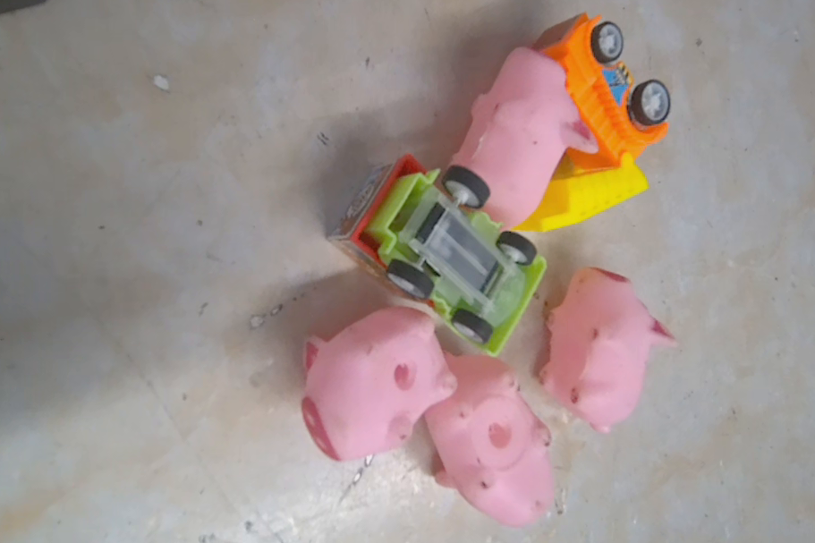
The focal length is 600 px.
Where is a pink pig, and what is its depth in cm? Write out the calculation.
Pixel: (604, 331)
Opposite edges: (564, 405), (634, 293)
Size in pixels = √((634 - 564)² + (405 - 293)²) = 132 px
True size ≈ 3.9 cm
Depth = focal length · true size / size in pixels = 600 · 3.9 / 132 = 17.7 cm
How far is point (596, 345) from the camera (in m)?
0.18
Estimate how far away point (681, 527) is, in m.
0.23
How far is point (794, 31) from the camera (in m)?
0.25
